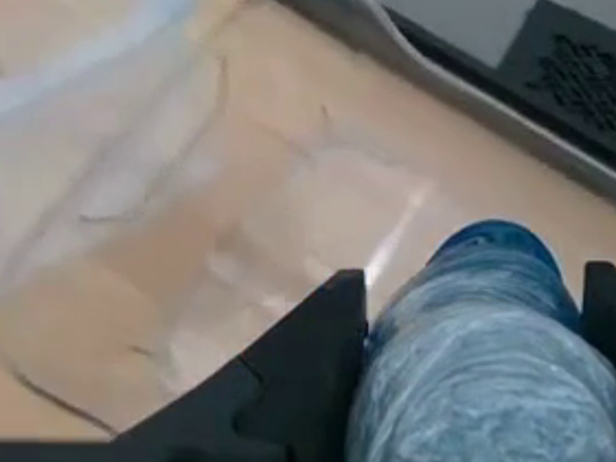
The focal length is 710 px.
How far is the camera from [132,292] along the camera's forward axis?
339 mm

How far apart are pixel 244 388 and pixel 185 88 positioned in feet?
0.651

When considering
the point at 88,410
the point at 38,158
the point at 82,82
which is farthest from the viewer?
the point at 88,410

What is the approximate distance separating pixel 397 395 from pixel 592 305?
0.033 metres

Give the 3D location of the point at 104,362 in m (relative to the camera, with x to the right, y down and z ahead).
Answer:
(-0.088, 0.057, 0.330)

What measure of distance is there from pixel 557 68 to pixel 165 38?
1.724 ft

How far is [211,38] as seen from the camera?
0.376m

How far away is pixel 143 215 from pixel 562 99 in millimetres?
442

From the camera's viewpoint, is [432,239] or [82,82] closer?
[82,82]

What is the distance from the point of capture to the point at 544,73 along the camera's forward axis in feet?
2.124

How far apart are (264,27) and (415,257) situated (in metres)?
0.148

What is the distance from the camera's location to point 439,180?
33.8cm

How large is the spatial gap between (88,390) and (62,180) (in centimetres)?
11.5

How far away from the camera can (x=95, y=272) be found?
0.344 meters

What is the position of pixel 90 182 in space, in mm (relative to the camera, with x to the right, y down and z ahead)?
(-73, -17, 251)

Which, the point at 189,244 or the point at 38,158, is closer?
the point at 38,158

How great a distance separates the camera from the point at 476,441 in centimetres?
6.9

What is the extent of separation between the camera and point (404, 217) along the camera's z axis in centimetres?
33.5

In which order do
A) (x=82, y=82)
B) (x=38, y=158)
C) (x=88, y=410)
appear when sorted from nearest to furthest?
(x=82, y=82) → (x=38, y=158) → (x=88, y=410)

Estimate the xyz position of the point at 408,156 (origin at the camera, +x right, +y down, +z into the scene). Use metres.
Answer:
(0.050, -0.037, 0.344)

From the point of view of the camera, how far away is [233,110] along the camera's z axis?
361 millimetres

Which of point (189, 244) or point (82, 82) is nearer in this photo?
point (82, 82)

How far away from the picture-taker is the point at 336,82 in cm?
36.0
